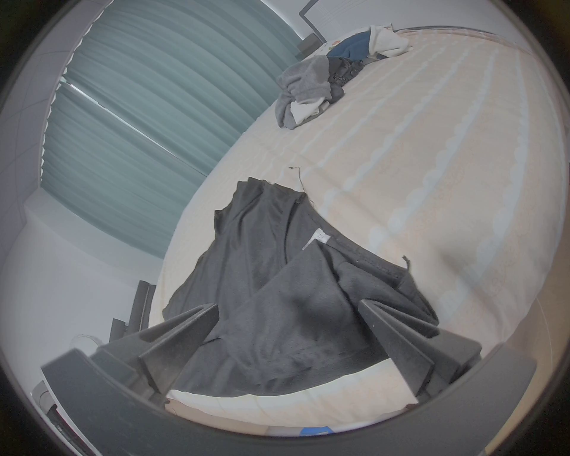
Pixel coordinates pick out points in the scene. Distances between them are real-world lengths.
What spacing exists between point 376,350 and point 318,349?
44mm

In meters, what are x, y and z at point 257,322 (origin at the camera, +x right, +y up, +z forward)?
(-0.030, -0.102, 0.149)

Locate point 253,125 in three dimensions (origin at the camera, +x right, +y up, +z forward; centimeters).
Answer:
(-22.1, 72.8, 95.7)

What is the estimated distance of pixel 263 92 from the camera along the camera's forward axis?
1.15 m

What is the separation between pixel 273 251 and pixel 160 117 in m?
1.81

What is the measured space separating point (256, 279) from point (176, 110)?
175.6 cm

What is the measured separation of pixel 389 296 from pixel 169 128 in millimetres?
1883

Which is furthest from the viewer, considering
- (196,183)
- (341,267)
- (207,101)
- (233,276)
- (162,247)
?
(162,247)

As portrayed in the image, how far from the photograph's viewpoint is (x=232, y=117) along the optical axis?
1.23 m

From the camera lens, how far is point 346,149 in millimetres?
207

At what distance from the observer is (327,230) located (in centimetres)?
16.3

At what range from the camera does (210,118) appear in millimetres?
1183

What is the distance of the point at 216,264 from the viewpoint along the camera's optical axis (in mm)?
288

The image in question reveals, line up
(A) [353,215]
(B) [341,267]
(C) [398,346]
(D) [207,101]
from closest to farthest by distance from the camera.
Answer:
(C) [398,346], (B) [341,267], (A) [353,215], (D) [207,101]

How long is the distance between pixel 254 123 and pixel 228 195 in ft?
2.68

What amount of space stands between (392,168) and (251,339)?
243mm

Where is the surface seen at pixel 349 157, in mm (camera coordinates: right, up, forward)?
(92, 100, 196)

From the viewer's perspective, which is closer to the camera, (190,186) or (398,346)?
(398,346)

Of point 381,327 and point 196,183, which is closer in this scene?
point 381,327

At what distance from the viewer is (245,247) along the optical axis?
24.4cm

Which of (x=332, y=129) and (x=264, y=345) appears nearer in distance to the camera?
(x=264, y=345)

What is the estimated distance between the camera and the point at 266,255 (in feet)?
0.66

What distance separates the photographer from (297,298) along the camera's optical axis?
0.440 ft
